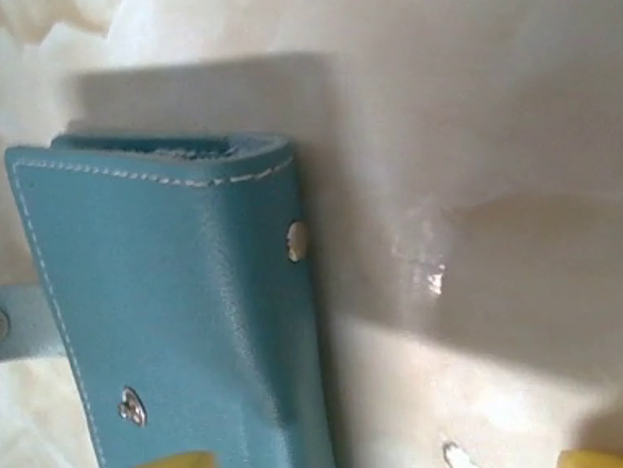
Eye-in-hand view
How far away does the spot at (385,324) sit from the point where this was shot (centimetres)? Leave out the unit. 10.6
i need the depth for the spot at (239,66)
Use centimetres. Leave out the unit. 10.8
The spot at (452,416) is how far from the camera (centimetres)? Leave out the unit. 10.3
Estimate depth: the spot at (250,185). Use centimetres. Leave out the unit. 9.4
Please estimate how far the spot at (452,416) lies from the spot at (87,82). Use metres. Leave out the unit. 0.100
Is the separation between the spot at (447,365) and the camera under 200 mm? yes
